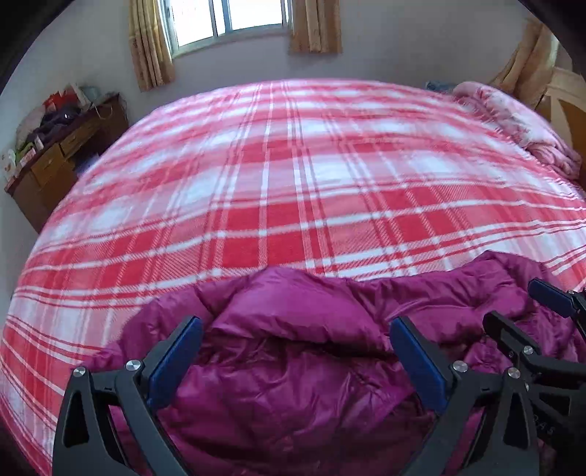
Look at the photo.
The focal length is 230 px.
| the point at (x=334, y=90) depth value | 22.8 in |
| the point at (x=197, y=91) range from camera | 52.0 in |
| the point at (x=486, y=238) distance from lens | 7.1 in |
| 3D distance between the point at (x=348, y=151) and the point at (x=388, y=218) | 5.5 in |
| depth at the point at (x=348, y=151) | 11.5 in |
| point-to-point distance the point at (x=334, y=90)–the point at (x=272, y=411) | 30.9 in |
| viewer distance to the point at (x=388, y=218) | 8.1 in |
